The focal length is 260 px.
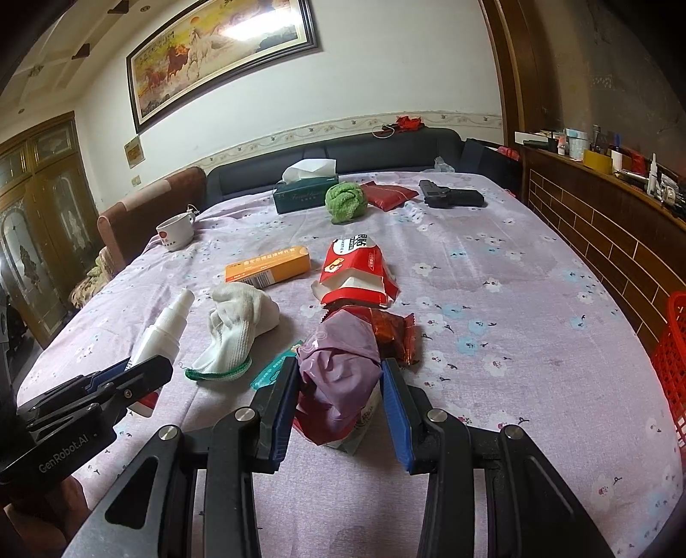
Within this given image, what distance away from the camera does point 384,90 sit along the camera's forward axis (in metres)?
1.290

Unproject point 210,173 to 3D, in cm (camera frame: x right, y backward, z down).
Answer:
(-97.0, -167.2, -93.6)

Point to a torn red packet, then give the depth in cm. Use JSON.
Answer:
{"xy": [357, 272], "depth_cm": 24.7}

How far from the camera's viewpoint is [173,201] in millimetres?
1540

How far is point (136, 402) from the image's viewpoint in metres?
0.119

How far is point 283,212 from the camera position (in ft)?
1.772

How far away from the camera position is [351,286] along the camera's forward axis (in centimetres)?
24.5

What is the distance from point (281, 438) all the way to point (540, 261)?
0.330 meters

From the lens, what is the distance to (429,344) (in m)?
0.193

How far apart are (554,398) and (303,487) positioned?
17.2cm

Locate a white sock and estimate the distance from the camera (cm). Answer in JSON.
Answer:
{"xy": [239, 327], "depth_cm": 19.5}

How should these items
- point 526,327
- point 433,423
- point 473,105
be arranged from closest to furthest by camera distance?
point 433,423 → point 526,327 → point 473,105

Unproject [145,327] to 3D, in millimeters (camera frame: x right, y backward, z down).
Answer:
(-247, -270, 40)

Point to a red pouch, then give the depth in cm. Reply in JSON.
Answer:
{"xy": [388, 195], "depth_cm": 47.4}

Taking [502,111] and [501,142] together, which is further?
[501,142]

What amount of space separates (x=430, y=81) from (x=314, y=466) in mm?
1894

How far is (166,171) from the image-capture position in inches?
73.48

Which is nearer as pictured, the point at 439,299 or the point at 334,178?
the point at 439,299

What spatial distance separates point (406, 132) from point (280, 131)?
2.879 feet

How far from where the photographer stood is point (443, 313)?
0.219 meters

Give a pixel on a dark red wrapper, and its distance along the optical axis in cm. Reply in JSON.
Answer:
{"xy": [391, 334], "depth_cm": 17.7}
